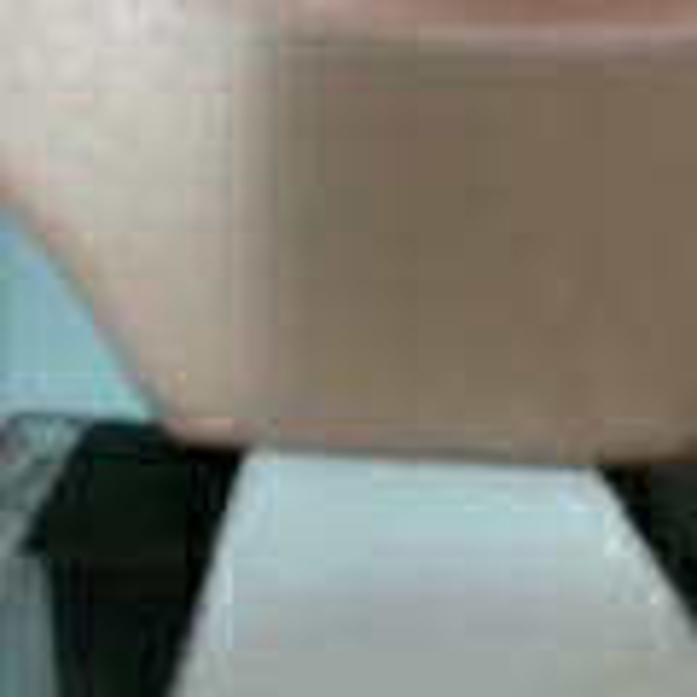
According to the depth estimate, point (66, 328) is 29 centimetres from the camera.
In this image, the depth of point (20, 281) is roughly 28 centimetres.
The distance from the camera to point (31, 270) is 28 centimetres.
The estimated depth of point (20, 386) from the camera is 29 centimetres.
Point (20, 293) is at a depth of 28 centimetres.
